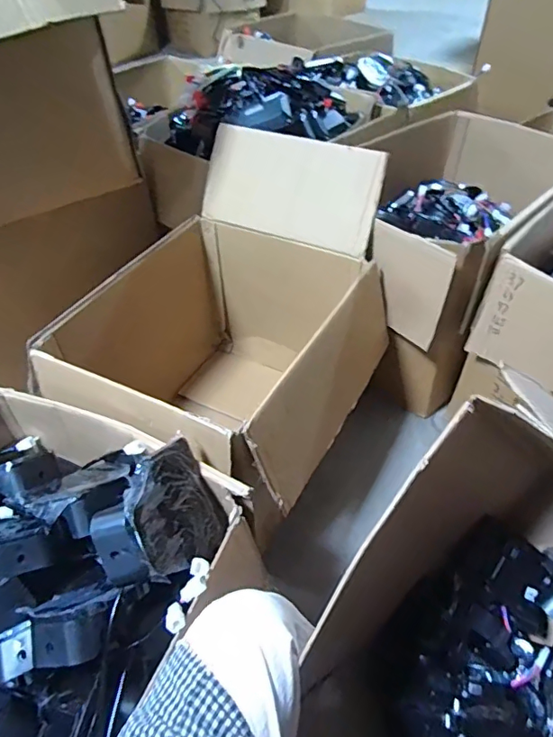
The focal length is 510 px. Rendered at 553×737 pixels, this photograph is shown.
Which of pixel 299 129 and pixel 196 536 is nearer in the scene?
pixel 196 536

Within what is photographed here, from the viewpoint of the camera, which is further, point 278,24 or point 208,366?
point 278,24

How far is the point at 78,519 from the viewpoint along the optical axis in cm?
67.9

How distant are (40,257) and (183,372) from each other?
437mm

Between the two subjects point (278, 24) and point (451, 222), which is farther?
point (278, 24)

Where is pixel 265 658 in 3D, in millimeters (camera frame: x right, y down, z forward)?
(-11, 280, 490)

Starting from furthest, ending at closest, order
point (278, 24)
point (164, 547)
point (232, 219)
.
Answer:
point (278, 24)
point (232, 219)
point (164, 547)

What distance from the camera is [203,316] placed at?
1.31 metres

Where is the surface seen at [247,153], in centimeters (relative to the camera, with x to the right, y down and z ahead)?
(-6.6, -48.4, 114.1)

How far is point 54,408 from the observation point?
90.8cm

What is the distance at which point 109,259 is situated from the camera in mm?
1345

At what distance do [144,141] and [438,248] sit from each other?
0.91 meters

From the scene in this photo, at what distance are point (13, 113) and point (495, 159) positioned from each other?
125.6 cm

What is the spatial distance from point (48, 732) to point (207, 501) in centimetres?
34.1

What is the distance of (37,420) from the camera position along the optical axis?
3.037 ft

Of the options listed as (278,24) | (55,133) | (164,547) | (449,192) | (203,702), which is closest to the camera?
(203,702)

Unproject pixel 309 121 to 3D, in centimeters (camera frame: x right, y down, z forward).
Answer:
(8.4, -63.2, 129.5)

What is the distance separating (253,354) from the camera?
1.43 metres

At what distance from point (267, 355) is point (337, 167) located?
0.55 meters

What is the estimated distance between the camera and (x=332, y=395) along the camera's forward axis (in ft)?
3.14

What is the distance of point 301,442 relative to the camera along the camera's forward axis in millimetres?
881

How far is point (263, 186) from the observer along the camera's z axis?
1.16 meters

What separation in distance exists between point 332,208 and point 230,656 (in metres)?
0.87
